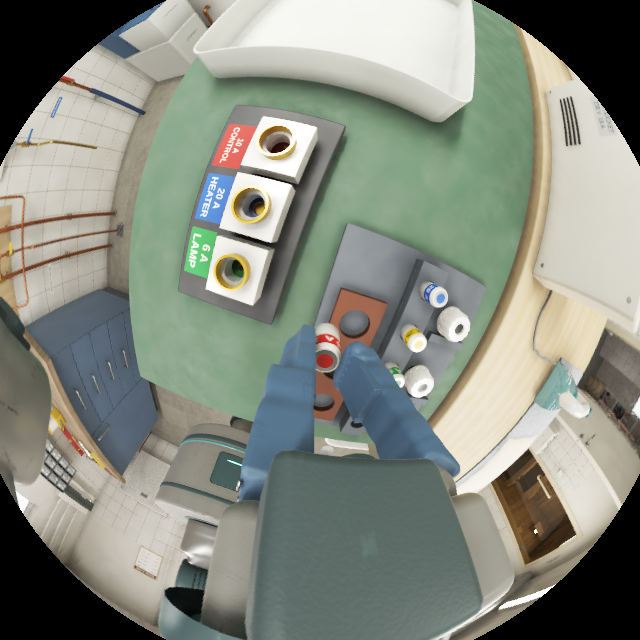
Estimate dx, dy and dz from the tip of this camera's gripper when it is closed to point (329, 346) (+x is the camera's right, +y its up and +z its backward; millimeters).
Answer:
(13, 2, 13)

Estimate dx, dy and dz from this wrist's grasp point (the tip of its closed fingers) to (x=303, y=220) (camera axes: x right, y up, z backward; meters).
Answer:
(-0.011, 0.122, -0.056)

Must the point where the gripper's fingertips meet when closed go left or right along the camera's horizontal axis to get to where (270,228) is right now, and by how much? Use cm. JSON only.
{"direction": "left", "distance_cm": 3.9}

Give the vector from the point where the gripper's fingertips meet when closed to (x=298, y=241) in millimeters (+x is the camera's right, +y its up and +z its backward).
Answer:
(-16, 102, -65)

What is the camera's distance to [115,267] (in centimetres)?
104.7

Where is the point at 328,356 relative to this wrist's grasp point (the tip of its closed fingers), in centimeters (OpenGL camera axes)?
(1.2, -0.4, 1.3)

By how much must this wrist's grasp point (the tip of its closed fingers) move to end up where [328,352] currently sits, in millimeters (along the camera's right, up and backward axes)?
(12, -2, 14)

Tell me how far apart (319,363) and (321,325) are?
0.04m

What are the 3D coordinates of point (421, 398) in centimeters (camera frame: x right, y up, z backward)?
(16.3, -12.6, -30.0)

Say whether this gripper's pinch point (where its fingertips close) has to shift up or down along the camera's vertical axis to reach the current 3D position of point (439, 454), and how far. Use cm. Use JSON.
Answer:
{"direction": "down", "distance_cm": 3.6}

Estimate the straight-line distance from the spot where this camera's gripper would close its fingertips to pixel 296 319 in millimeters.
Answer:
124

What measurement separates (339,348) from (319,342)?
0.047ft

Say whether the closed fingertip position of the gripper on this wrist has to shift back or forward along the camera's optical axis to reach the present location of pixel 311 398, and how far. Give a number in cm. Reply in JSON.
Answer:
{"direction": "back", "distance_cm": 7.1}

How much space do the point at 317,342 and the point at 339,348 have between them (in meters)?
0.01

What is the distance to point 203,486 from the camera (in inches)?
12.00

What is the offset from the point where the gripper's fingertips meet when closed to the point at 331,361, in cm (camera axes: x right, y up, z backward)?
(1.4, -0.8, 1.2)

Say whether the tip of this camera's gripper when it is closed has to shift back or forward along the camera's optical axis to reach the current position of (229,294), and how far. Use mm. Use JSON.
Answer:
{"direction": "forward", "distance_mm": 56}

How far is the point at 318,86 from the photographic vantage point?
0.492ft

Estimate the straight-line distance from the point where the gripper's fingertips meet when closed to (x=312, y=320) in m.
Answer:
0.12

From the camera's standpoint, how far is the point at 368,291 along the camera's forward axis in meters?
0.24
